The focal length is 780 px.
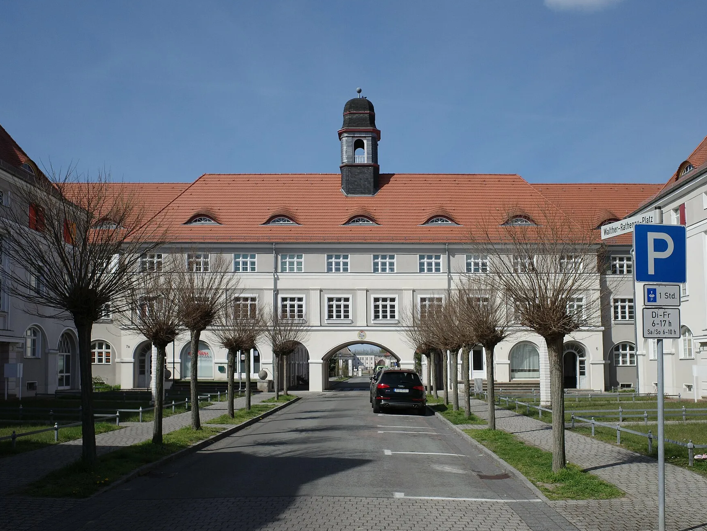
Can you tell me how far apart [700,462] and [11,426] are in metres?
18.1

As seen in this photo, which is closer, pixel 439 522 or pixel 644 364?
pixel 439 522

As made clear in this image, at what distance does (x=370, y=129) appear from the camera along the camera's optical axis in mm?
55294

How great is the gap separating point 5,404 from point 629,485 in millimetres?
26116

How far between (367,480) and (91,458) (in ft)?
15.1

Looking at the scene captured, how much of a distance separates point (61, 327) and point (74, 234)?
31.1 meters

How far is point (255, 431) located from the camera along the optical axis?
21.9 m

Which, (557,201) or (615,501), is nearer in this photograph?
(615,501)

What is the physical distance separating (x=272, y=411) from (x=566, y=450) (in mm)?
15894

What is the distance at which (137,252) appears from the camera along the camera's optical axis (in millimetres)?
15536

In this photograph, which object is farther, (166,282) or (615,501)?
(166,282)

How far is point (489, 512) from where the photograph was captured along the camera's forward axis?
10.1 meters

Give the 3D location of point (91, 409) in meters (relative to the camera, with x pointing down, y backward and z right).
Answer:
(2.44, -13.19, -4.45)

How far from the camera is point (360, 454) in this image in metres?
16.0

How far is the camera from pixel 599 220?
177 feet

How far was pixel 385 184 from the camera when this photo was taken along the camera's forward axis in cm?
5668

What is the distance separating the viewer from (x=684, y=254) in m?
8.98

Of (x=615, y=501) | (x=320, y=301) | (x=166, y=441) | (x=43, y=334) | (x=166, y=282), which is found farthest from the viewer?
(x=320, y=301)

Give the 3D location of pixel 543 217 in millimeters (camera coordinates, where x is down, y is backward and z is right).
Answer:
(-3248, -52023, 12718)

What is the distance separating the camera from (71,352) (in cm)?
4605

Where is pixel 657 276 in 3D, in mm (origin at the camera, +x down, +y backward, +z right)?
(129, -8797, 3456)

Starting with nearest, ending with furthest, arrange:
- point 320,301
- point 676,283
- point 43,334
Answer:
point 676,283
point 43,334
point 320,301

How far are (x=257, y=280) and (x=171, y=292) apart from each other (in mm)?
30231
